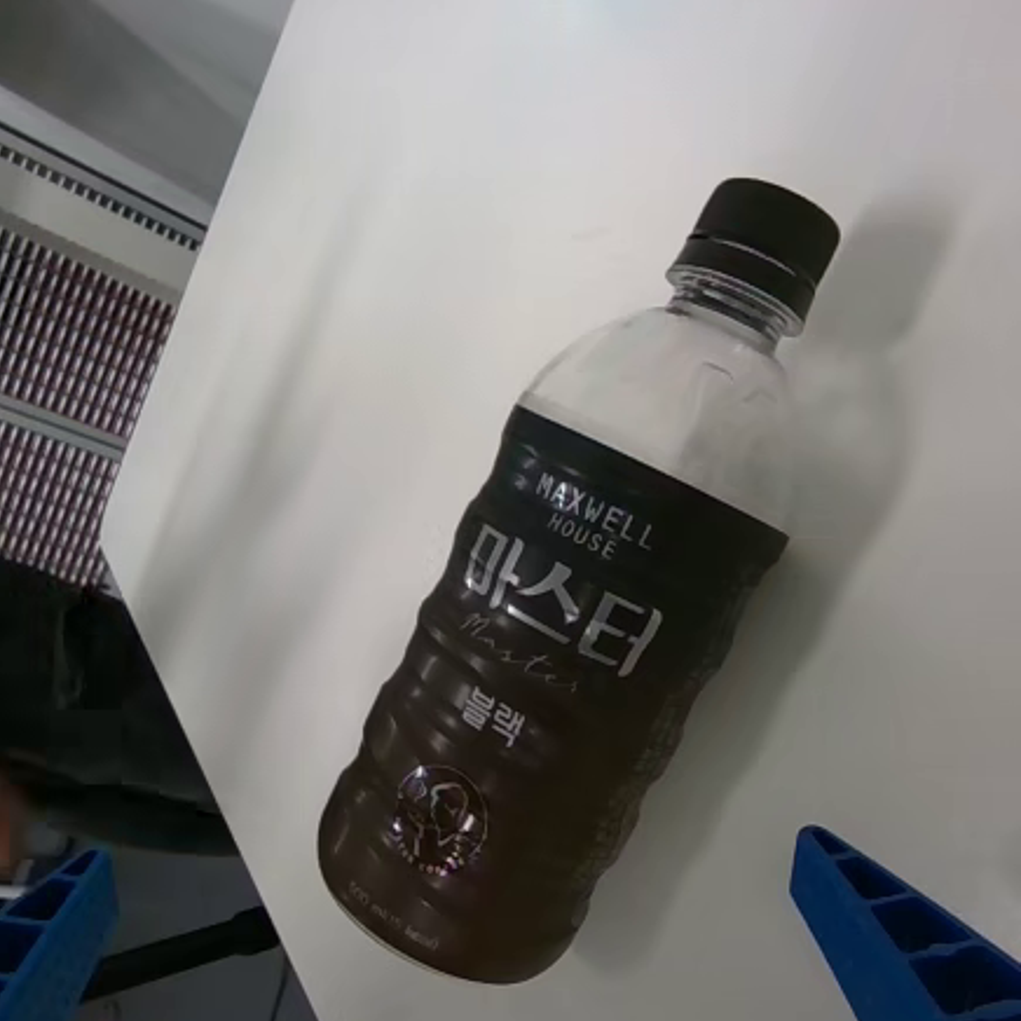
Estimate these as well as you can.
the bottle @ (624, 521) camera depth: 18.4 cm.
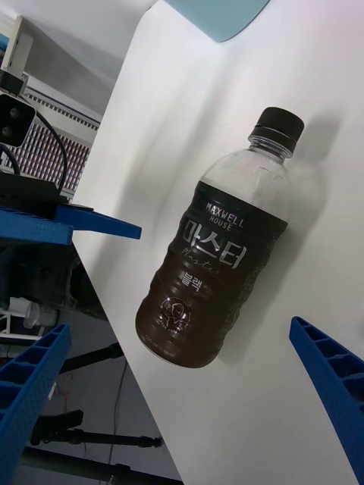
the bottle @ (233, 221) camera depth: 18.4 cm.
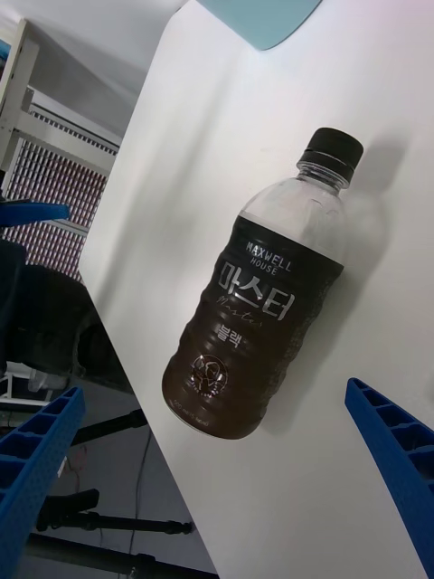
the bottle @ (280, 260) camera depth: 18.4 cm.
